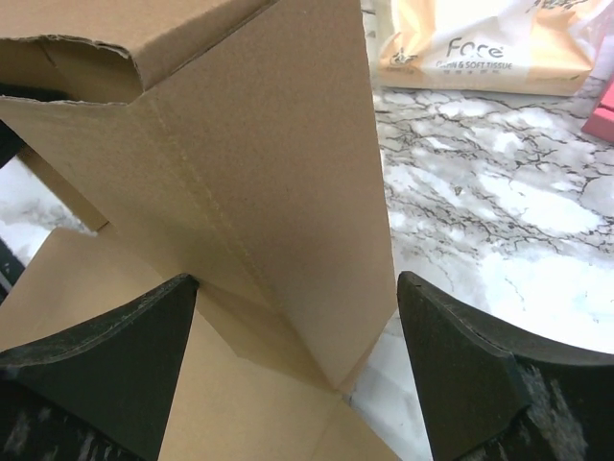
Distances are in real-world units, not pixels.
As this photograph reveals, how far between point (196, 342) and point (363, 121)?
220mm

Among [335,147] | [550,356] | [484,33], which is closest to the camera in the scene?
[550,356]

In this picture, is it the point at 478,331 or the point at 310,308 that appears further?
the point at 310,308

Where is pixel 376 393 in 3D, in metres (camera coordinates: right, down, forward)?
(0.045, 0.107, 0.249)

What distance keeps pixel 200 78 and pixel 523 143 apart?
0.251 metres

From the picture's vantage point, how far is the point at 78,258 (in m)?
0.341

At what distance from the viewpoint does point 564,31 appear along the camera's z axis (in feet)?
0.702

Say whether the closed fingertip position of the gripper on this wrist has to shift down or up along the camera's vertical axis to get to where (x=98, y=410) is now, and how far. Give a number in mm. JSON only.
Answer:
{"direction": "down", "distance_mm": 20}

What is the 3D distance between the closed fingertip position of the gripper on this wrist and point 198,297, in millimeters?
50

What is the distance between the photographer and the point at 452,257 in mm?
254

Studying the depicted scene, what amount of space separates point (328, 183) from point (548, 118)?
8.48 inches

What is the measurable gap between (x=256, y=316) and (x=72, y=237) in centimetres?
29.2

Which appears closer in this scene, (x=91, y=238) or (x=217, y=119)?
(x=217, y=119)

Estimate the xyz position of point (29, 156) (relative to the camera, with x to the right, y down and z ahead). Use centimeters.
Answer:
(-20.7, -5.6, 27.4)

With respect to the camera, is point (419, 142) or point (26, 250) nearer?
point (419, 142)

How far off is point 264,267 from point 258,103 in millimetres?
47

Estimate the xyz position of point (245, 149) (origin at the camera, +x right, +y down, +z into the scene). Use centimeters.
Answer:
(-1.5, -1.9, 8.8)

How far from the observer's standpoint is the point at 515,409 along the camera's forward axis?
0.210 ft

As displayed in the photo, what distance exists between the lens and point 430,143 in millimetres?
276

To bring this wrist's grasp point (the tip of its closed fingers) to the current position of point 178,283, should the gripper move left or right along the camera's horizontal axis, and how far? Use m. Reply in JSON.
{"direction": "left", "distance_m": 0.040}

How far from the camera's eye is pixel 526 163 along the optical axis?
25.2cm

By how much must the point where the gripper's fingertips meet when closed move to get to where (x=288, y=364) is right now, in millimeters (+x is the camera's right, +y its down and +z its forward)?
(-5, 49, 47)

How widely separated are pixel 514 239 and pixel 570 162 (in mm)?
62

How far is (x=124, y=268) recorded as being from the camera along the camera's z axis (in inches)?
12.76

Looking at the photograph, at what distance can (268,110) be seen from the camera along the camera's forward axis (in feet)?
0.292

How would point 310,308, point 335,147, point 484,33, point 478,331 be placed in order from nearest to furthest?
point 478,331
point 335,147
point 310,308
point 484,33

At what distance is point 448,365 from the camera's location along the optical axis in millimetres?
96
